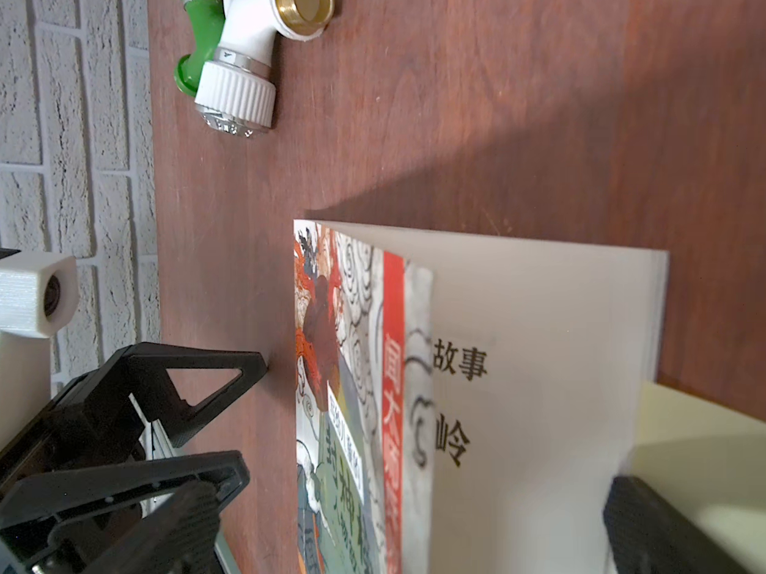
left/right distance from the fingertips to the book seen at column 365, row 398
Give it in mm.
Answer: Left by 14 mm.
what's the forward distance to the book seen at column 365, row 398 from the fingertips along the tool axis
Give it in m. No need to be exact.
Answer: 0.02 m.
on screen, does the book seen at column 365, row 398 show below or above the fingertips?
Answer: Above.
